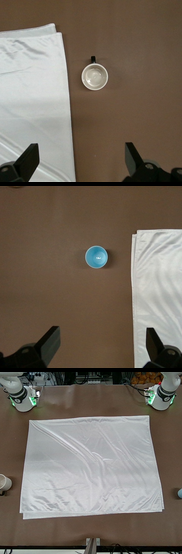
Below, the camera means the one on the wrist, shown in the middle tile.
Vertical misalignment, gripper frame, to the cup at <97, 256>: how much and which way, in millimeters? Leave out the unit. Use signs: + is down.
-110
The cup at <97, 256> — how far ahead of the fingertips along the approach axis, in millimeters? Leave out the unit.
429
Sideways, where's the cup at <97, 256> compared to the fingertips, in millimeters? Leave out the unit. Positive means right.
-53
